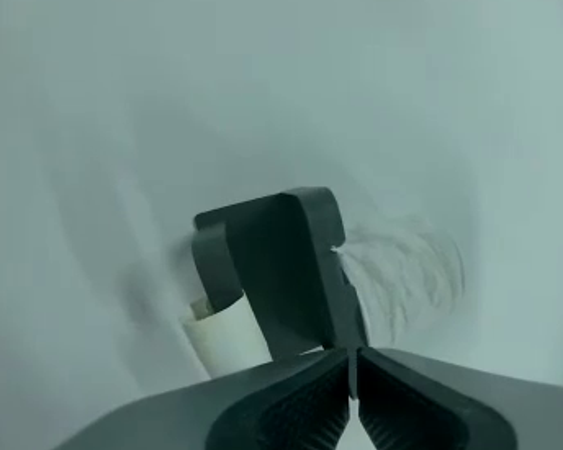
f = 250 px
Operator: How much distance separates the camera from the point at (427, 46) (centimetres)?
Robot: Roughly 22.4 centimetres.
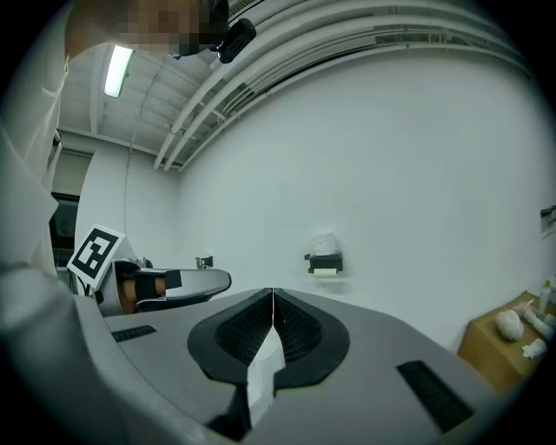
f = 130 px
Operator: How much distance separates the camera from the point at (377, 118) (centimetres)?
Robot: Roughly 51.4 centimetres.
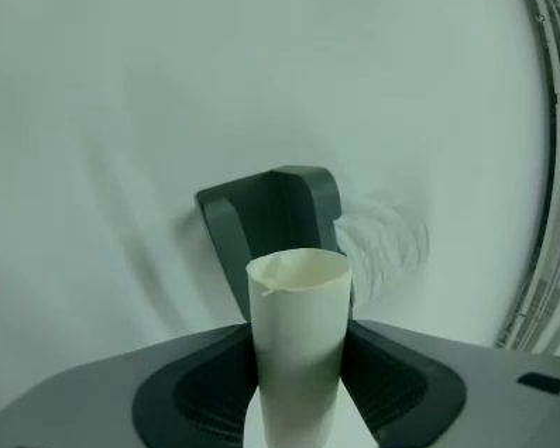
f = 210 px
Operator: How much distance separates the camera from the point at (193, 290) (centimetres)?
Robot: Roughly 22.0 centimetres.
